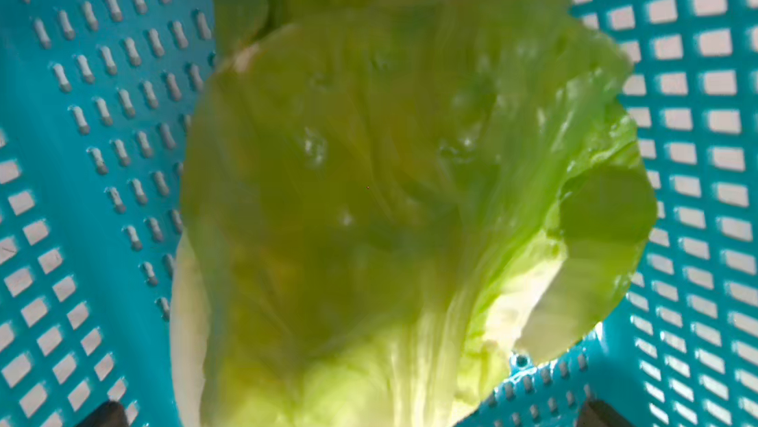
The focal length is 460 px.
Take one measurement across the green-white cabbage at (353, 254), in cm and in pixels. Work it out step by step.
Actual span ≈ 11.0 cm
Endpoints: (183, 238), (630, 282)
Apparent span = sqrt((630 - 183)^2 + (282 - 238)^2) = 449 px
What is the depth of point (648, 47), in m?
0.144
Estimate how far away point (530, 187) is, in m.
0.103
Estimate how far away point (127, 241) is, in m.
0.180
